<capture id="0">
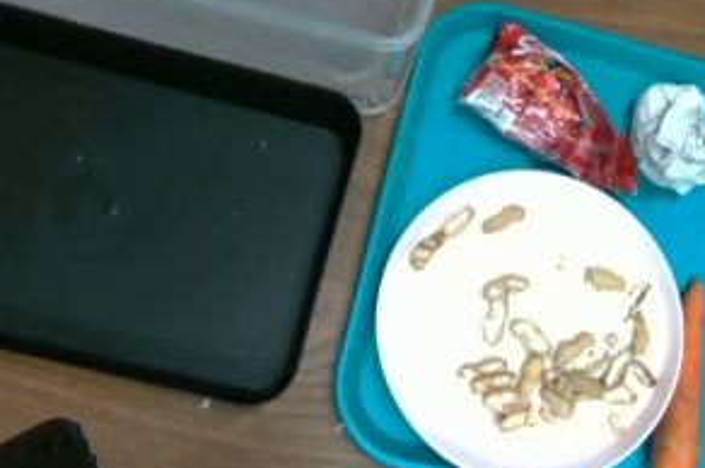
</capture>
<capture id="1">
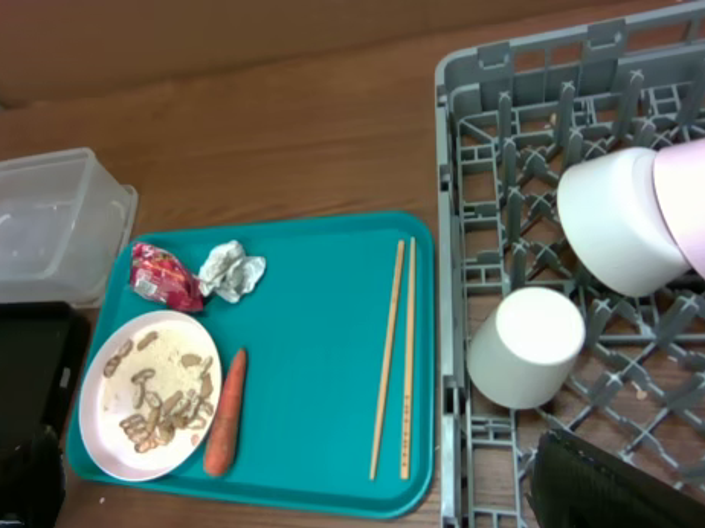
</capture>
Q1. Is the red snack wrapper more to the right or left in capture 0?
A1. right

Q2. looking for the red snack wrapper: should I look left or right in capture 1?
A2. left

